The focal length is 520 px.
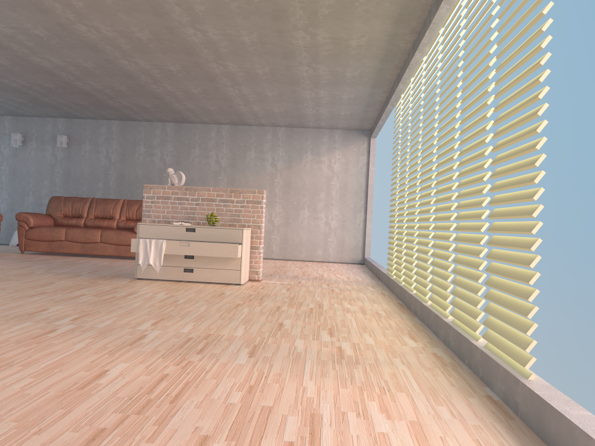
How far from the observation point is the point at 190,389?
6.77 feet

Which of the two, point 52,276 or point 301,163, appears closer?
point 52,276

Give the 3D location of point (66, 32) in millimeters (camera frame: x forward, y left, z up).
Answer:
(5124, 2297, 1892)

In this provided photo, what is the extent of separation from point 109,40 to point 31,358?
3.90m

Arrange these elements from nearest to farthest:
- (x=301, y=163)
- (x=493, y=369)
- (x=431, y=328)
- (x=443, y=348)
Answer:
(x=493, y=369) < (x=443, y=348) < (x=431, y=328) < (x=301, y=163)

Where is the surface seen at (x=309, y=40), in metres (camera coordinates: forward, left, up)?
(5.01, -0.12, 1.77)

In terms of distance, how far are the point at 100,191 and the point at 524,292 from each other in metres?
9.05

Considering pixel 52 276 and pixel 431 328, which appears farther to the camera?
pixel 52 276

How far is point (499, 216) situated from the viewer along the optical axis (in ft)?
7.62

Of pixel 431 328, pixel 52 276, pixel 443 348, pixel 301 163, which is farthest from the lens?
pixel 301 163

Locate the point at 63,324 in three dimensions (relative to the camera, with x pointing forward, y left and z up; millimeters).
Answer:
(3129, 1420, -619)

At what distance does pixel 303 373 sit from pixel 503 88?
63.6 inches

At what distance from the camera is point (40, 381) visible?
81.6 inches

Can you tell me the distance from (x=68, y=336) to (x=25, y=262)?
4.52m

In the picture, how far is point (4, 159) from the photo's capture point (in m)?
9.86

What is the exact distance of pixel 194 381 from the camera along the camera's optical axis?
2.16 meters

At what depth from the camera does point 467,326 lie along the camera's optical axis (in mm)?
2741

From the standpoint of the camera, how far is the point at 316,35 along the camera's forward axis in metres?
4.86

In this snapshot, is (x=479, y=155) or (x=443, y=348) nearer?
(x=479, y=155)

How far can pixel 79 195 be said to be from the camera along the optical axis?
978 centimetres

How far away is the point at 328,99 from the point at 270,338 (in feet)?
16.2

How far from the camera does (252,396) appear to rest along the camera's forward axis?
6.60 feet

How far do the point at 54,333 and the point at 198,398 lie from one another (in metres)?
1.36
